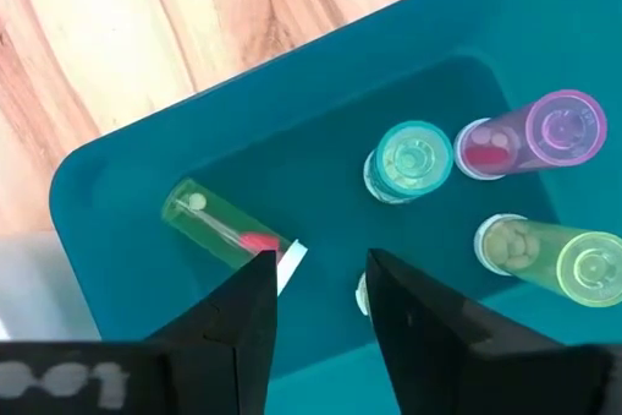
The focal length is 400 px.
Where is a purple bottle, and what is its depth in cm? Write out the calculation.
Location: (549, 135)
Opposite edges: (525, 106), (536, 169)
Span in the image = √((536 - 525)² + (169 - 106)²) = 64 px
True span ≈ 1.9 cm
Distance from the camera = focal length × true span / span in the image = 400 × 1.9 / 64 = 11.9 cm
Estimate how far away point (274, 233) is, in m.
0.17
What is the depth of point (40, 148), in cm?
19.6
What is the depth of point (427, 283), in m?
0.08
